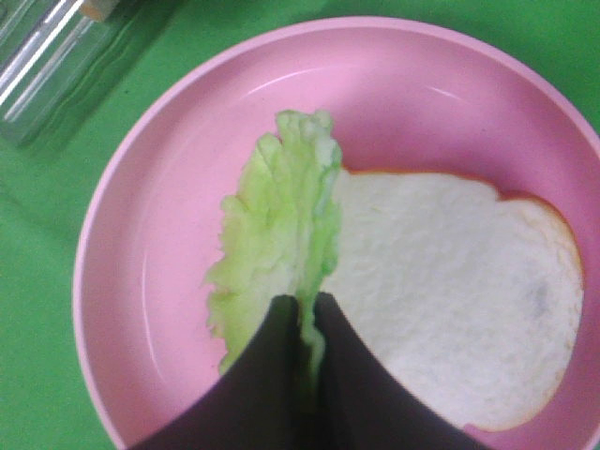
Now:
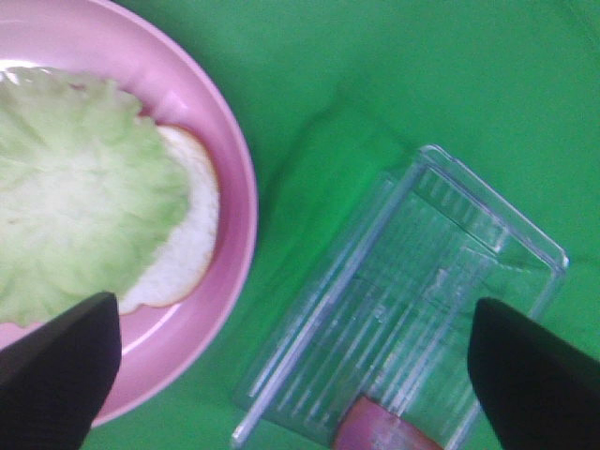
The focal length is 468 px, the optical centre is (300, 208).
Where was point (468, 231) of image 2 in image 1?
out of view
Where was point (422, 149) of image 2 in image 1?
out of view
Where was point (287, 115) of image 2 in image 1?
out of view
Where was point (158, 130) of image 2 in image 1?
[515, 205]
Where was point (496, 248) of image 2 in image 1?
out of view
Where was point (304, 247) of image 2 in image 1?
out of view
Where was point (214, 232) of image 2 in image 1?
[572, 344]
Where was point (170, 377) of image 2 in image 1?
out of view
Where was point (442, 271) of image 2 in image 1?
out of view
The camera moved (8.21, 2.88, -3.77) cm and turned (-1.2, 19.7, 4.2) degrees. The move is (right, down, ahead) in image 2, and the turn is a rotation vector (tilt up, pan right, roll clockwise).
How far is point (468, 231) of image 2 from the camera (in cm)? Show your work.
In image 1: out of view, so can't triangulate
Depth by eye: about 32.5 cm
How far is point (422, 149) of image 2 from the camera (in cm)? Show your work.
In image 1: out of view, so can't triangulate
Depth by eye: about 25.8 cm
